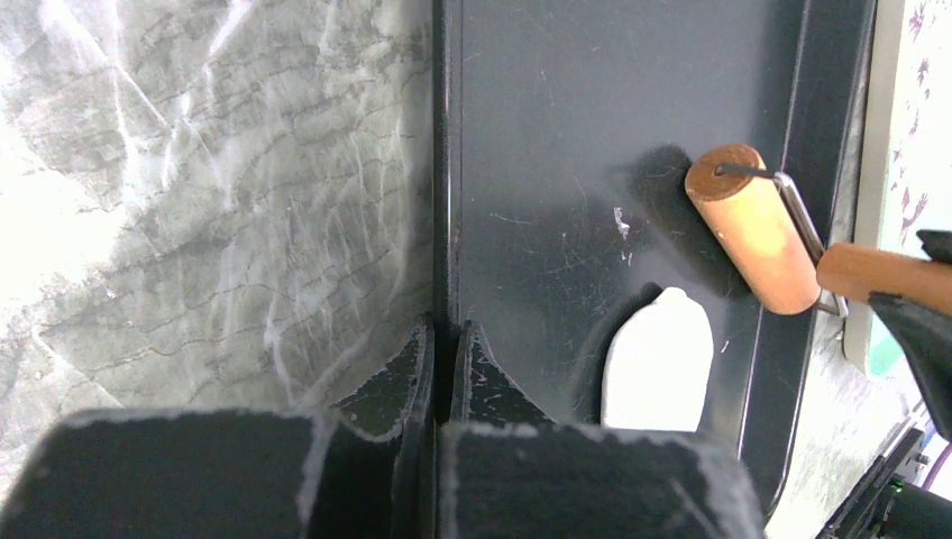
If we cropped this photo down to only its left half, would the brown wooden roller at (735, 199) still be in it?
No.
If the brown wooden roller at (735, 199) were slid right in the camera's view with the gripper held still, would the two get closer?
No.
